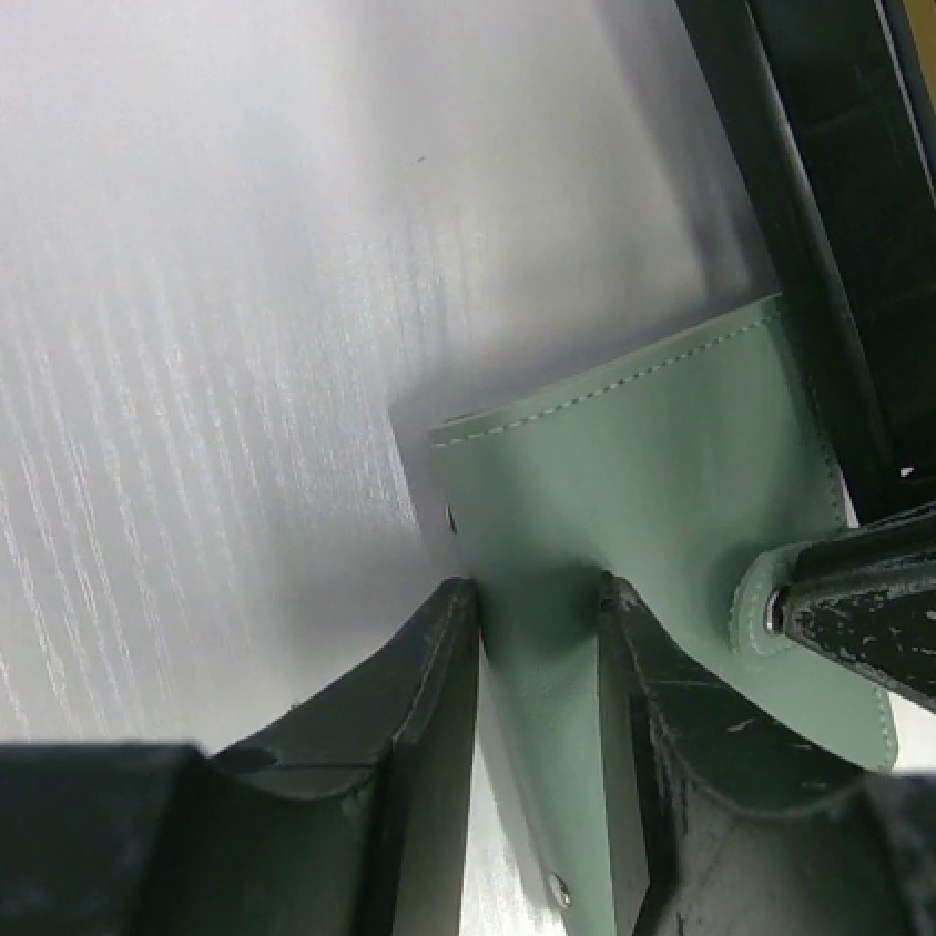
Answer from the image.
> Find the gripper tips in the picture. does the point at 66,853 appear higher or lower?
lower
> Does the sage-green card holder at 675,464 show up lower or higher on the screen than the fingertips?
higher
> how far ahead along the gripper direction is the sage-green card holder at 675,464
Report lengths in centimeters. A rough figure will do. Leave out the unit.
2
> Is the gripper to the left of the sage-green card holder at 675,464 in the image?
yep
